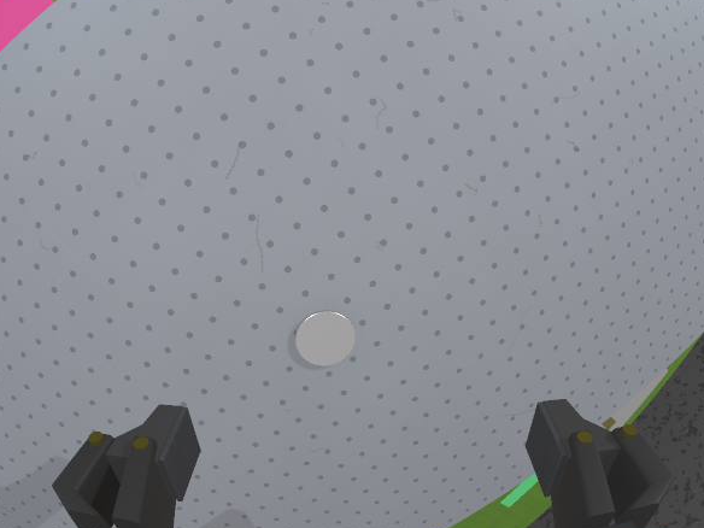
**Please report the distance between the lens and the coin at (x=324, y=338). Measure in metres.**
The coin at (x=324, y=338) sits about 0.167m away.

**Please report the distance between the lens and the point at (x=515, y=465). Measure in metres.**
The point at (x=515, y=465) sits about 0.213m away.

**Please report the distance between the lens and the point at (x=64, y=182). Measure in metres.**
The point at (x=64, y=182) sits about 0.134m away.

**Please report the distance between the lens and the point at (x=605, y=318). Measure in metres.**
The point at (x=605, y=318) sits about 0.196m away.

